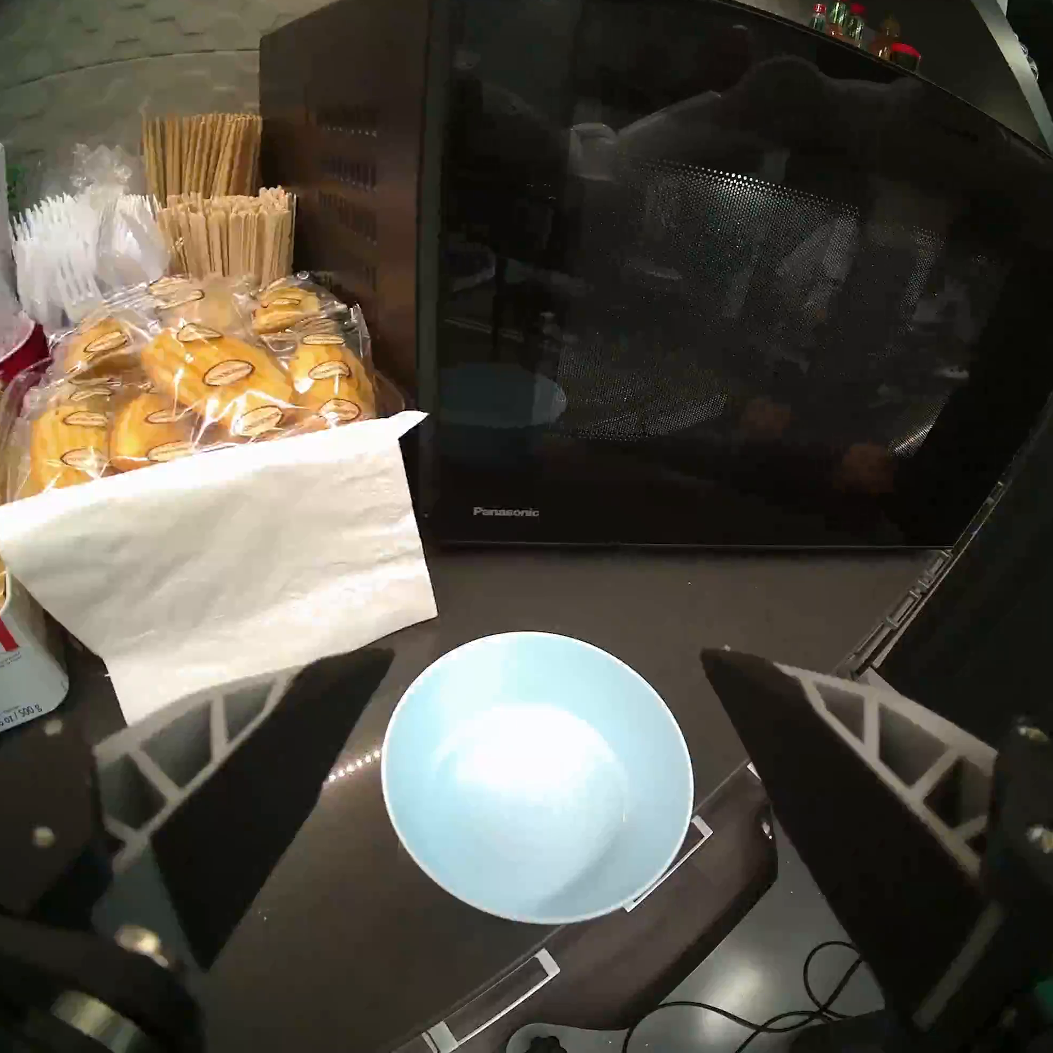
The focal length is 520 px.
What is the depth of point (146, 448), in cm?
21.8
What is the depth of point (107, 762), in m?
0.060
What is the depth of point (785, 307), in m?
0.267
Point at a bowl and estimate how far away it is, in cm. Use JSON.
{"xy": [537, 777], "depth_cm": 22.9}
